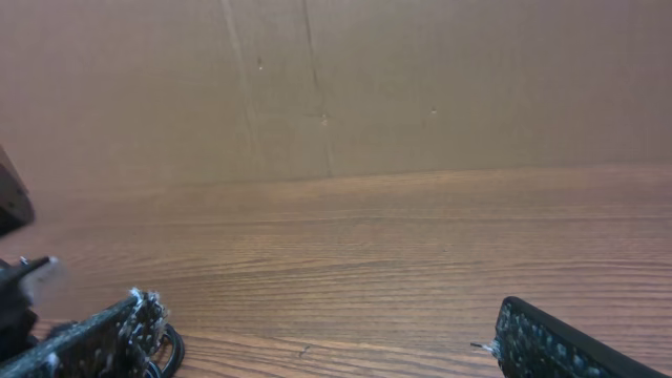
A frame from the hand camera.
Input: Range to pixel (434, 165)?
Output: Approx. 24.0 inches.
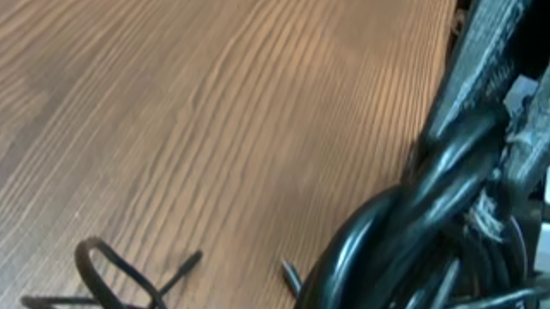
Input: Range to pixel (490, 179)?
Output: Approx. 3.6 inches.
